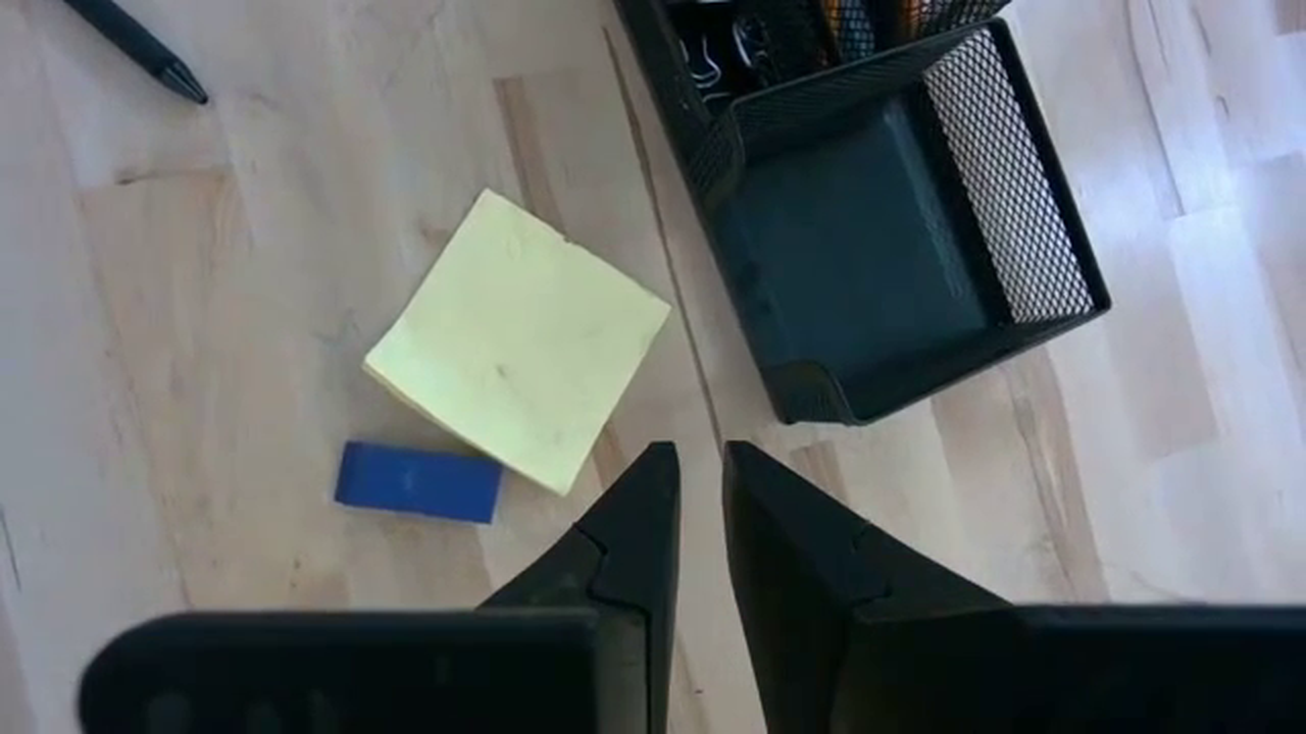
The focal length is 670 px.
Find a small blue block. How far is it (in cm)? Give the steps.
Pixel: (419, 484)
Opposite edges: (340, 471), (497, 492)
Apparent span = sqrt((497 - 340)^2 + (492 - 471)^2) = 158 px
True span: about 4.9 cm
Distance = focal length * true span / apparent span = 670 * 4.9 / 158 = 20.8 cm
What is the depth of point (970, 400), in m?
0.261
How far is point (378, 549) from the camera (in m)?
0.214
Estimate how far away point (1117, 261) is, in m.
0.279
